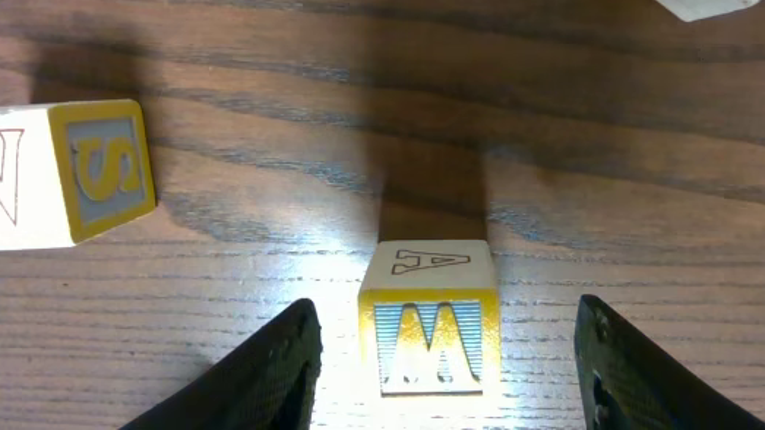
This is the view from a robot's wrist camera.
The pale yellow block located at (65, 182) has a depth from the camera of 9.7 centimetres.
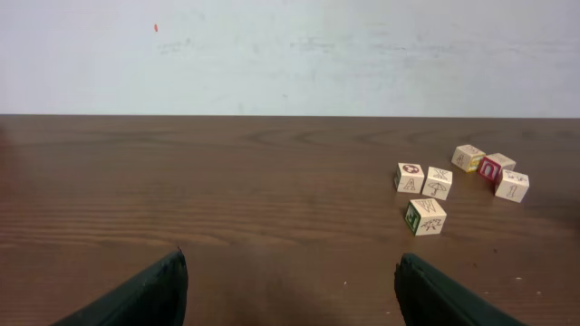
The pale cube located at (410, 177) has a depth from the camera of 38.3 centimetres.
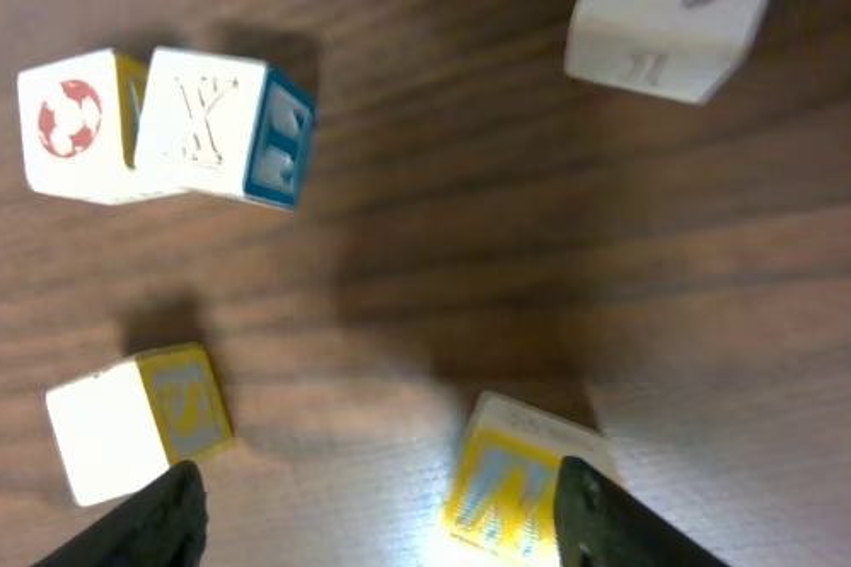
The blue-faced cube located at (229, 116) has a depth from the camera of 12.3 centimetres.
